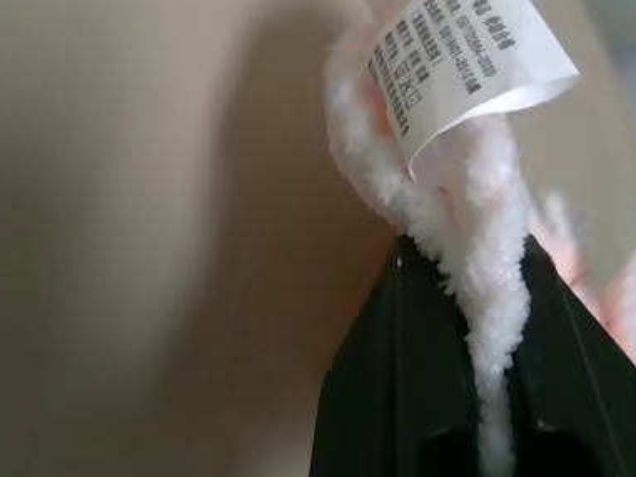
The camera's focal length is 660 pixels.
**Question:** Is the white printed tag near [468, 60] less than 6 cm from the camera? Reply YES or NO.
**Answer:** NO.

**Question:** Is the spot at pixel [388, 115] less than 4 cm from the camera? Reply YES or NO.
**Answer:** NO.

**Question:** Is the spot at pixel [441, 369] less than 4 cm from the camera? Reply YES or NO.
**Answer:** NO.

